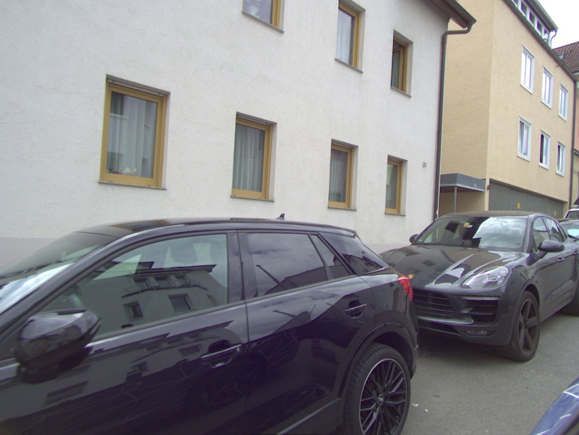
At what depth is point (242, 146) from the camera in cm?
637

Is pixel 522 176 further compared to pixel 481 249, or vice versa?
pixel 522 176

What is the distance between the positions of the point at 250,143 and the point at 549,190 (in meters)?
16.2

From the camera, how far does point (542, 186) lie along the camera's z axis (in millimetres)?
16001

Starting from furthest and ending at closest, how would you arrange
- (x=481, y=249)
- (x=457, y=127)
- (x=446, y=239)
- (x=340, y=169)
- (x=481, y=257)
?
1. (x=457, y=127)
2. (x=340, y=169)
3. (x=446, y=239)
4. (x=481, y=249)
5. (x=481, y=257)

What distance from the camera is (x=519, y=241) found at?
4.78 metres

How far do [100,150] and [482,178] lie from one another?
1176 centimetres

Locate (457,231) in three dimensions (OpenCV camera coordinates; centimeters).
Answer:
(293, 22, 631)

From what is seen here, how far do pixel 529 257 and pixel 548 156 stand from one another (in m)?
16.0

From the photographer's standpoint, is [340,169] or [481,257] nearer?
[481,257]

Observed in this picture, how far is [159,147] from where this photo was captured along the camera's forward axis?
519 centimetres

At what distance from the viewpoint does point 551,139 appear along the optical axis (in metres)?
16.7

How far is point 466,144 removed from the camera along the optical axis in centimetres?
1305

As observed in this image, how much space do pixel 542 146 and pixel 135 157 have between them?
17.2 m

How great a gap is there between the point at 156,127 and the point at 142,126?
23 cm

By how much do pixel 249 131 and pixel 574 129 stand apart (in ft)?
66.4

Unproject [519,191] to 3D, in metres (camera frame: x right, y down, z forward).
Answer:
(9.50, -1.03, 14.95)

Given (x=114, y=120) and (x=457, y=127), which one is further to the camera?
(x=457, y=127)

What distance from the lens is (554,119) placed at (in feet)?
55.2

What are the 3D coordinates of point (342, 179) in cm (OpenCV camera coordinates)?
(116, -81, 794)

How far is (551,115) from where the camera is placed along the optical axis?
54.2 ft

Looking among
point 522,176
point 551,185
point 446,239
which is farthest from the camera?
point 551,185

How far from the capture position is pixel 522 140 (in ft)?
50.1
